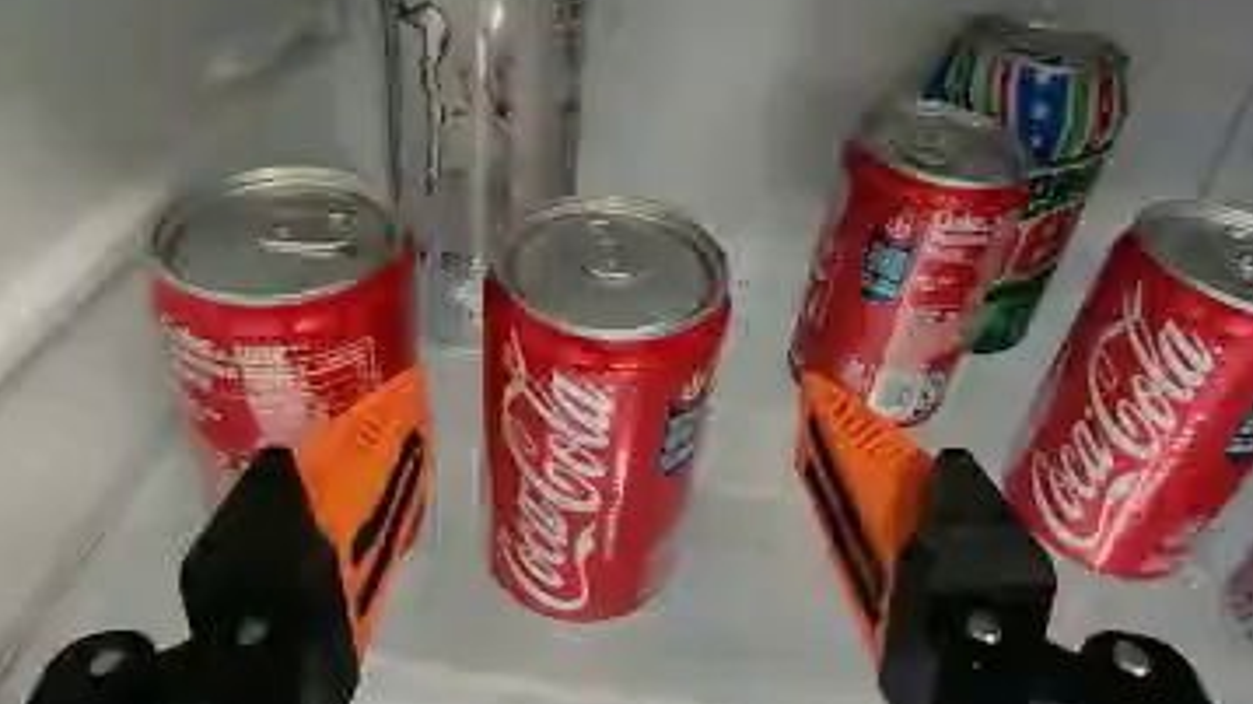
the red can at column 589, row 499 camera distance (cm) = 19.4
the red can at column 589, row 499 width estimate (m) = 0.051
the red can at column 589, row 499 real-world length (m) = 0.109
